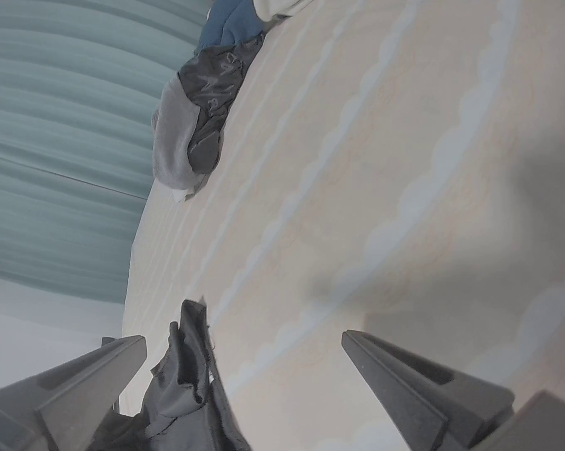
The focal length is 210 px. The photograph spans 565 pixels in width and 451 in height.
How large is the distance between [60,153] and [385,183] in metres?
1.89

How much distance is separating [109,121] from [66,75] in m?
0.44

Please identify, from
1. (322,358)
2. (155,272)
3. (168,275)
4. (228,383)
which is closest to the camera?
(322,358)

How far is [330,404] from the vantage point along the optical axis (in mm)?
98

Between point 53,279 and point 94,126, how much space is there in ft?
5.92

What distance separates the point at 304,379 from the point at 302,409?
0.02 metres

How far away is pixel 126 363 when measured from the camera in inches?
2.39

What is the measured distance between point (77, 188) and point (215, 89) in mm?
1687

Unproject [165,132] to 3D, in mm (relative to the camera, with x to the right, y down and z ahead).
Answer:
(-180, -151, 296)

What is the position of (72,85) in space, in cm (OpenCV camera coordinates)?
(-126.5, -91.9, 79.9)

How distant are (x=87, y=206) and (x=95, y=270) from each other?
0.81 meters

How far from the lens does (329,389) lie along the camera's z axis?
0.10 m

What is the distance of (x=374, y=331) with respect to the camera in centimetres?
9.8

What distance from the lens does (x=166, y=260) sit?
42.7 cm

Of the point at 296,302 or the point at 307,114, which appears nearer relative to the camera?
the point at 296,302

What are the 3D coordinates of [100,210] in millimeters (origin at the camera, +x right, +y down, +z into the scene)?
(-1483, -135, 1376)

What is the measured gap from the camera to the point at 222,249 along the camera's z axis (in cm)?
23.6

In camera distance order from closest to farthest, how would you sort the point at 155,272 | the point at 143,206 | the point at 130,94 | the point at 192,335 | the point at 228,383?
1. the point at 228,383
2. the point at 192,335
3. the point at 155,272
4. the point at 130,94
5. the point at 143,206

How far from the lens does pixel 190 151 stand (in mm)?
302

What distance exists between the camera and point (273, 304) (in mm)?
154

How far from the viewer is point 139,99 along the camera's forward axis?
42.76 inches

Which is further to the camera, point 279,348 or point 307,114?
point 307,114

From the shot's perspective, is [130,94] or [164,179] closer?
[164,179]
